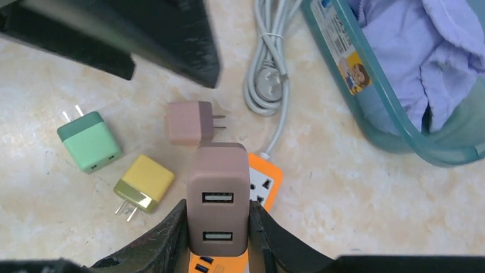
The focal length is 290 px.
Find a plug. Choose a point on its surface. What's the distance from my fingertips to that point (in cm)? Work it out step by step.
Where the fingertips would meet: pixel (222, 204), depth ≈ 14.9 cm
Plug: pixel (85, 135), depth ≈ 26.7 cm
Forward = object depth - fingertip depth = 26.7 - 14.9 = 11.8 cm
Right of the fingertips ≈ -12.9 cm
Down from the fingertips ≈ -4.7 cm
Total distance = sqrt(forward^2 + right^2 + down^2) = sqrt(11.8^2 + (-12.9)^2 + (-4.7)^2) = 18.1 cm
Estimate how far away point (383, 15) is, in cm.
33.9
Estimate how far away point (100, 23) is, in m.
0.09
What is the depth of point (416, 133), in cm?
28.5
